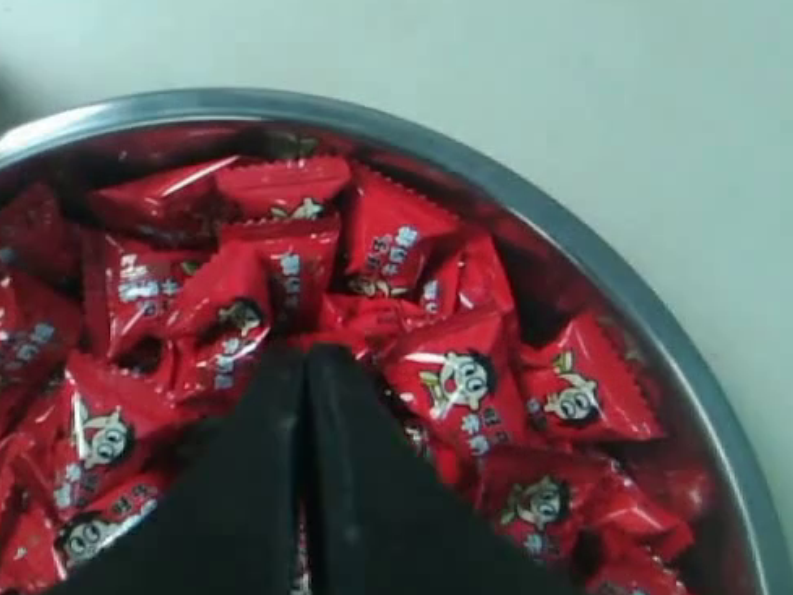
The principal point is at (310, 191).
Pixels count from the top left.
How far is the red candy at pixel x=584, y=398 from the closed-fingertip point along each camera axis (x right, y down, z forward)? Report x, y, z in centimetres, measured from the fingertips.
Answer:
6.3, 1.5, 6.2
